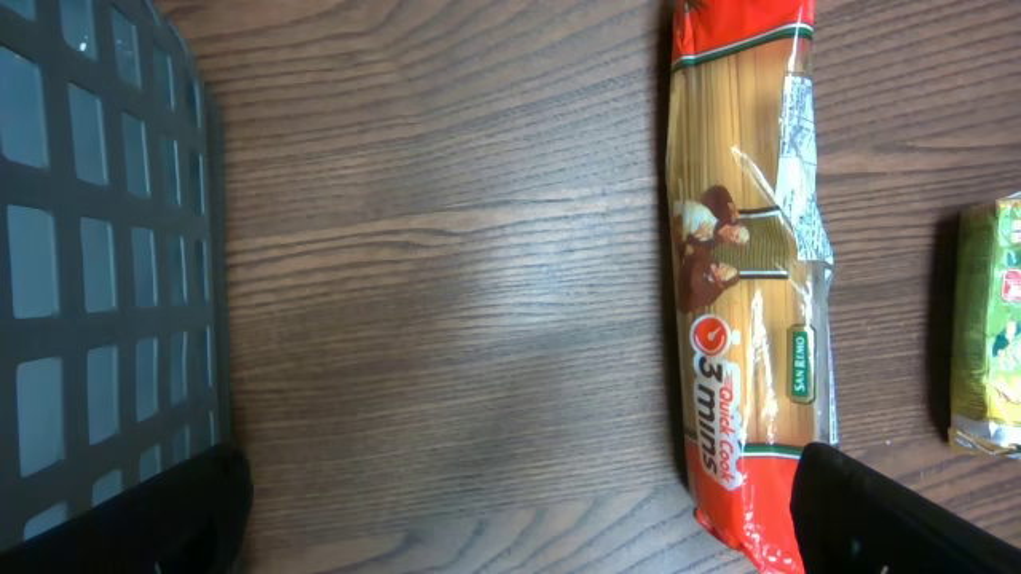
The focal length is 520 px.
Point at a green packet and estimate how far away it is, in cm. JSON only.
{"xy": [986, 300], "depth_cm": 25.2}
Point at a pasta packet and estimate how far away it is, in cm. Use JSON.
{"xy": [753, 249], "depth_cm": 22.4}
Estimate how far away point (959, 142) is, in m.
0.282
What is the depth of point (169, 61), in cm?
19.9
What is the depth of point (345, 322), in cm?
26.4
